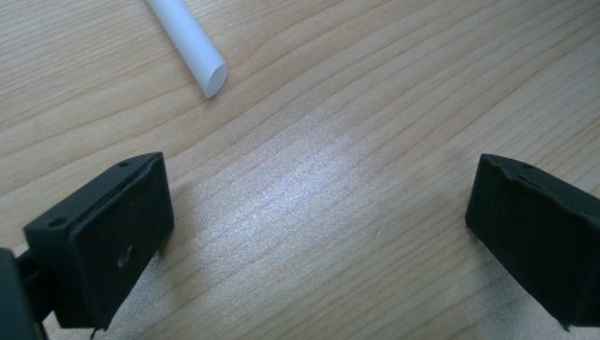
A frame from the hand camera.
- straight-line distance the surface at (171, 248) to the white tube @ (191, 46): 3 inches
- the surface at (221, 33) depth: 5 inches
- the surface at (263, 272) camera range: 4 inches
- the surface at (184, 88) camera depth: 5 inches
- depth of the white tube @ (191, 46): 4 inches
